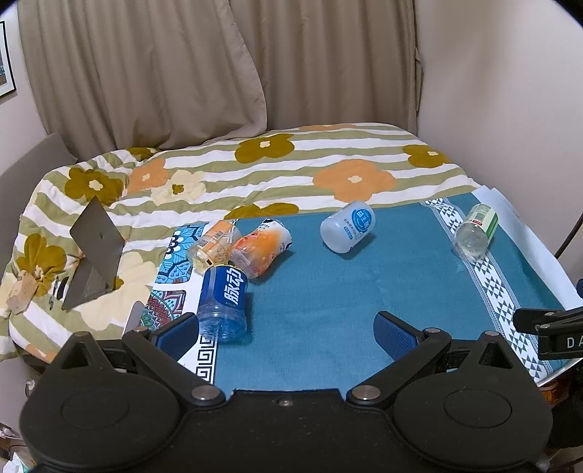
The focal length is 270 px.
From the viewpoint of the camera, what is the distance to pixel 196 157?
3.804ft

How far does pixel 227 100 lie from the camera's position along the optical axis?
1220 mm

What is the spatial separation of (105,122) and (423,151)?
5.556 feet

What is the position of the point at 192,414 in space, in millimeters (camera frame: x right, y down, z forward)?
(-22, 38, 53)

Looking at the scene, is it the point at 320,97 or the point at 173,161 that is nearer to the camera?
the point at 173,161

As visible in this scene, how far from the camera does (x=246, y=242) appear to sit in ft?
1.264

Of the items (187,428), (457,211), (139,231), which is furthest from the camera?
(139,231)

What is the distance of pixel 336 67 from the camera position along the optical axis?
3.934ft

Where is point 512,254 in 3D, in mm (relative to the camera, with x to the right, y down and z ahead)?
(417, 2, 372)

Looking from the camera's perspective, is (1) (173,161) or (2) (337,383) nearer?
(2) (337,383)

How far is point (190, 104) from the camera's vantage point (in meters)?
1.230

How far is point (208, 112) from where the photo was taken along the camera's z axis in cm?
127.2

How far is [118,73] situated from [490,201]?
5.562ft

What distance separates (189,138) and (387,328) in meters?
1.572

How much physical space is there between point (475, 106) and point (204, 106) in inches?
51.87

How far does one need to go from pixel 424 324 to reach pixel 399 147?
98.2 centimetres

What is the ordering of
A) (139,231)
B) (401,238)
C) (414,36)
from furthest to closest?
(414,36) → (139,231) → (401,238)

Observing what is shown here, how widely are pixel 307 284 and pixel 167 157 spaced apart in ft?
3.737

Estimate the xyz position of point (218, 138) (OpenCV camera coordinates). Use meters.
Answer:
(-0.369, -0.626, 1.359)

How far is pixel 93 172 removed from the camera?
1.073 m

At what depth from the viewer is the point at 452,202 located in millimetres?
501

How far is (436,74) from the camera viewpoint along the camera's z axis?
0.980 metres

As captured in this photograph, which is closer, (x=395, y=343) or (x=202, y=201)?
(x=395, y=343)
